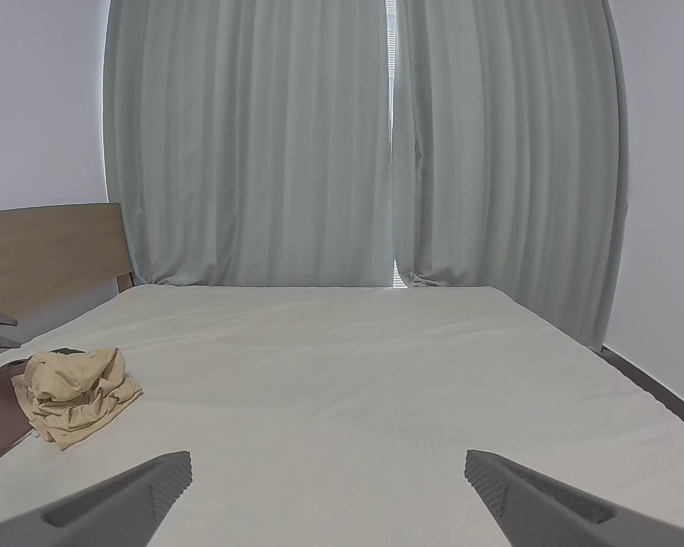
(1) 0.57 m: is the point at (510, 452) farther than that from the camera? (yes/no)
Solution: No
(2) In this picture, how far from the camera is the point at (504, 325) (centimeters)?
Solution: 96.4 cm
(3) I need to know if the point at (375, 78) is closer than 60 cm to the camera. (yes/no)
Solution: No
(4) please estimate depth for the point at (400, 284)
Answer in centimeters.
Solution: 150.1 cm
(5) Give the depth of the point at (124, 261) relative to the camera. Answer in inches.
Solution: 54.6 in
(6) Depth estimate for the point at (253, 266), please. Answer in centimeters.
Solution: 148.9 cm
